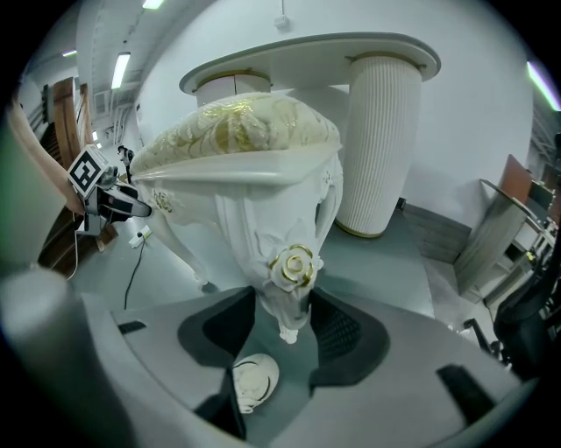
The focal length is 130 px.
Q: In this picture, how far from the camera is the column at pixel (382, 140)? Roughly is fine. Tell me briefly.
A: I'd say 329 millimeters.
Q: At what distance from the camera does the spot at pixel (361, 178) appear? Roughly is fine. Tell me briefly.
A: I'd say 446 millimeters.
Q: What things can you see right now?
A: I see a white and gold padded seat, a table with ribbed pedestals, a gripper with a square marker, a cable on the floor, a shoe, ceiling lights and my own gripper fingers.
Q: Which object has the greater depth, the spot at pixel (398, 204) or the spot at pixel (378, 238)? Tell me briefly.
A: The spot at pixel (398, 204) is more distant.
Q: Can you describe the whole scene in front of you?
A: I'm looking through a wide fisheye view at an ornate white seat with a gold-patterned cushion, its carved leg with a gold-trimmed flower right by my gripper fingers. Behind it is a table with a ribbed white pedestal against a white wall. Another gripper with a black-and-white square marker is off to the left, and there's some clutter and furniture on the right.
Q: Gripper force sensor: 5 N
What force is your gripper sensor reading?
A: 5 N
